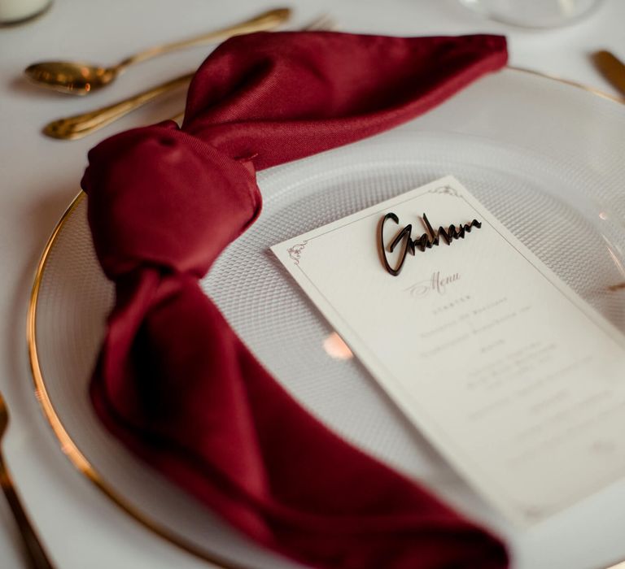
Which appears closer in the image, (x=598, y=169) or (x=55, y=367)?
(x=55, y=367)

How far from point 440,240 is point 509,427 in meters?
0.16

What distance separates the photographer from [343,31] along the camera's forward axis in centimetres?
72

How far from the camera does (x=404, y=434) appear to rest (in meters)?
0.41

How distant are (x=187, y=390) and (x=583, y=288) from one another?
281 millimetres

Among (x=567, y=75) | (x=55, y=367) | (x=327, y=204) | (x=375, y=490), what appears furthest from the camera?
(x=567, y=75)

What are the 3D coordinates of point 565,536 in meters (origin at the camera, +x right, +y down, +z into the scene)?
(0.13, 0.13, 0.37)

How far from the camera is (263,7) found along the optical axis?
750mm

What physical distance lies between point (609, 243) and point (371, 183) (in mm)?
185

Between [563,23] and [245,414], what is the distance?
0.55 metres

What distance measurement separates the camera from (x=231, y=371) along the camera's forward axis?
1.31 ft

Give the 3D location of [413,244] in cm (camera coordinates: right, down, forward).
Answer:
(7, -3, 51)

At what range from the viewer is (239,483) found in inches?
14.1

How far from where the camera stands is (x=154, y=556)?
0.37m

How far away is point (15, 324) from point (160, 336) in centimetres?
13

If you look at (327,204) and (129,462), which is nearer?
(129,462)

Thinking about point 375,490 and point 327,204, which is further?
point 327,204

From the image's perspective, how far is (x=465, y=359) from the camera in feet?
1.45

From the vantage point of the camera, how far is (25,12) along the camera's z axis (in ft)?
2.36

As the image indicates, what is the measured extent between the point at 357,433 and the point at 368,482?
48 millimetres

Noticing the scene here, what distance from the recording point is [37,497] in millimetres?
399

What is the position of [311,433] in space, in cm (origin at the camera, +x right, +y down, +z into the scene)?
(0, 8, 39)

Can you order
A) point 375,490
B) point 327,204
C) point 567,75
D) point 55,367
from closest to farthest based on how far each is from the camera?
1. point 375,490
2. point 55,367
3. point 327,204
4. point 567,75
